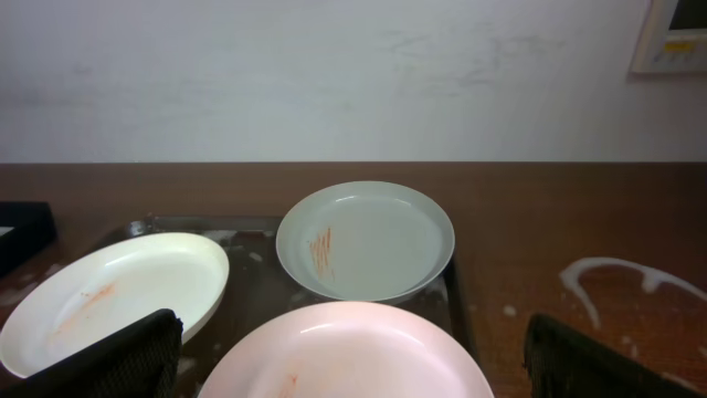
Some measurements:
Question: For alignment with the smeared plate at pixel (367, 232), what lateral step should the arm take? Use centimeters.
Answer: Right: 1.8 centimetres

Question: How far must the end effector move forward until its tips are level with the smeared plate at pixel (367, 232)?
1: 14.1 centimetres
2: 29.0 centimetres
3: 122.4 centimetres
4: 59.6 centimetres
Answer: 2

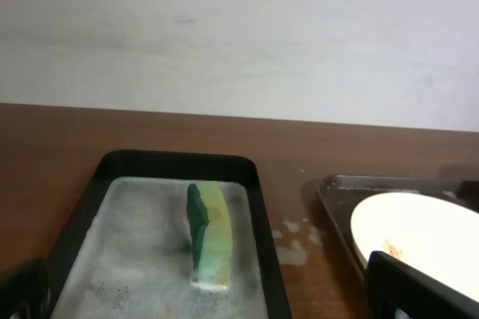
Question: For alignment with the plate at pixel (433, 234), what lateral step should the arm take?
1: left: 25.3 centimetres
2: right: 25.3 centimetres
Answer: 2

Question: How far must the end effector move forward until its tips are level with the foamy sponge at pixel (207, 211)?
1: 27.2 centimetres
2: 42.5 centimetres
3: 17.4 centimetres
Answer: 3

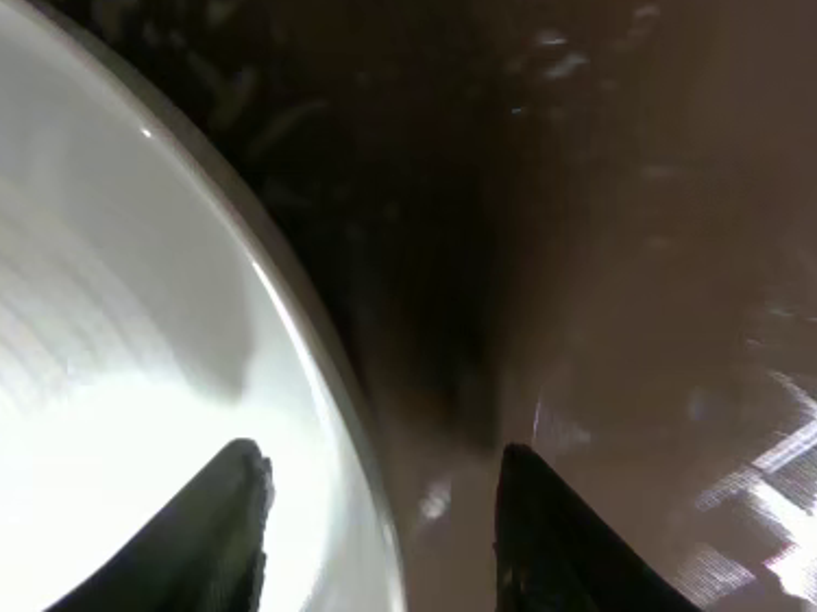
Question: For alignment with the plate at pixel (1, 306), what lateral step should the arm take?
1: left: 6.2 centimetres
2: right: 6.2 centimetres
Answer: 1

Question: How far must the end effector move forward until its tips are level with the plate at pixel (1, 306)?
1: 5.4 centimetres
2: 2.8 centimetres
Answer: 2

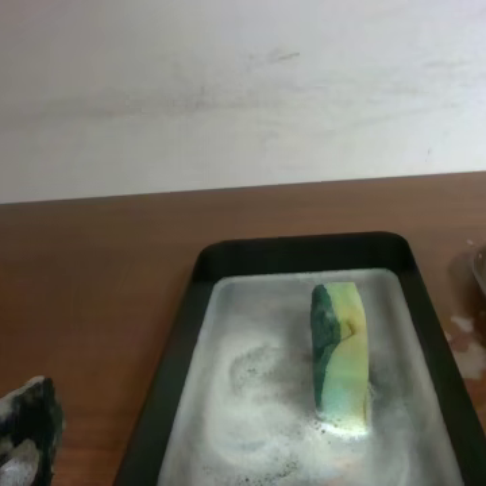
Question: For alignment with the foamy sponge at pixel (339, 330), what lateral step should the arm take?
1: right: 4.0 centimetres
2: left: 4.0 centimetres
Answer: 1

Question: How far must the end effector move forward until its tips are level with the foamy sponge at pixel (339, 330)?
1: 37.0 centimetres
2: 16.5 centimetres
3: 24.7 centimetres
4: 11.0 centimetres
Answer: 2

